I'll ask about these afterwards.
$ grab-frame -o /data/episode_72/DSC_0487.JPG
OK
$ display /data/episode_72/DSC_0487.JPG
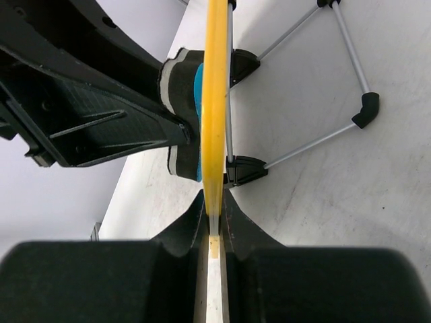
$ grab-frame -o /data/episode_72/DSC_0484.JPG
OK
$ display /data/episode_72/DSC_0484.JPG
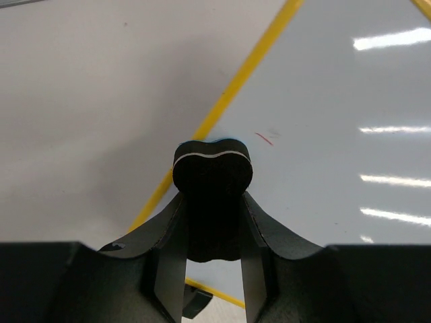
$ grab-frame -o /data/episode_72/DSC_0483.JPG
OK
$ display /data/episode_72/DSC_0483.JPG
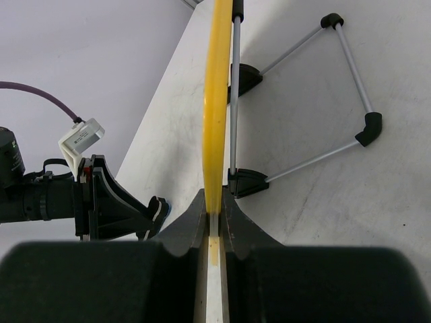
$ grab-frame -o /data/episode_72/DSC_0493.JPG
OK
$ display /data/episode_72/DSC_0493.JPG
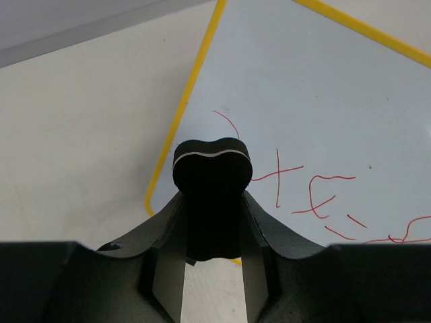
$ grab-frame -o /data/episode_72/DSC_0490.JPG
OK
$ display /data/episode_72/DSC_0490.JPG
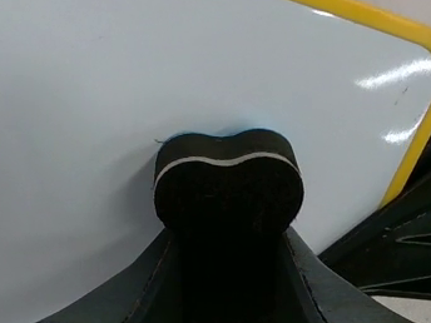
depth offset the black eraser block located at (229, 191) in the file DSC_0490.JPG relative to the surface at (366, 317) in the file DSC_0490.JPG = 45 mm.
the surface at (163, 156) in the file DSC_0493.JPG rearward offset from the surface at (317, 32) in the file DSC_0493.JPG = 71 mm.
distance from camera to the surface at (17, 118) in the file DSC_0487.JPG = 148 mm.
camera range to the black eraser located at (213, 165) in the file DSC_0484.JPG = 122 mm.
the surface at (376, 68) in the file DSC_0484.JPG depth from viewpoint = 115 mm.
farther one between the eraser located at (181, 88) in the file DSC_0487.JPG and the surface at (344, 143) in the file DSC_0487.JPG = The surface at (344, 143) in the file DSC_0487.JPG.
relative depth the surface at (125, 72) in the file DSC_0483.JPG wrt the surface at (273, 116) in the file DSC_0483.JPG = 423 mm.
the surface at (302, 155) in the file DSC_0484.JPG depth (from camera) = 137 mm.
